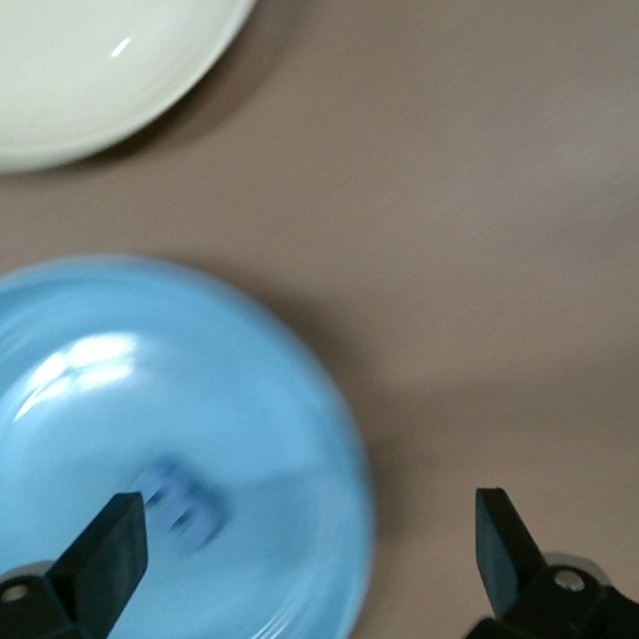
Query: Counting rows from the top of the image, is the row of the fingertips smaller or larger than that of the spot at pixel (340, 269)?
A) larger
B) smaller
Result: A) larger
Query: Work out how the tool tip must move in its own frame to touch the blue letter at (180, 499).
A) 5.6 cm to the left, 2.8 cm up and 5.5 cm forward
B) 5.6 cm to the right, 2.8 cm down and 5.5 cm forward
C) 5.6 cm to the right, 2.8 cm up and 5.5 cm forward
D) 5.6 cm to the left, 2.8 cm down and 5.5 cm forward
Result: D) 5.6 cm to the left, 2.8 cm down and 5.5 cm forward
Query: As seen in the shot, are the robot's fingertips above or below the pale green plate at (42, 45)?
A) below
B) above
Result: A) below
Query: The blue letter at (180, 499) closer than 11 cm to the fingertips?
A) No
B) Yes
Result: B) Yes
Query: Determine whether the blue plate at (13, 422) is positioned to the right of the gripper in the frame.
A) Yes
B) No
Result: B) No
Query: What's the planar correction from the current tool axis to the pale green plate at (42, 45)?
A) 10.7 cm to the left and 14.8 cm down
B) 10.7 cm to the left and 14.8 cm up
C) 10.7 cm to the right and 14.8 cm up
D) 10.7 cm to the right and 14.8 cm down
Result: B) 10.7 cm to the left and 14.8 cm up
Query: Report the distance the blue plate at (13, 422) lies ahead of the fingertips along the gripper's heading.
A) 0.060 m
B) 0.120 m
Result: A) 0.060 m
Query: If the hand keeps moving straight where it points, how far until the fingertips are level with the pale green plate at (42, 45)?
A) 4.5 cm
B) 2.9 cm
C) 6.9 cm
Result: C) 6.9 cm
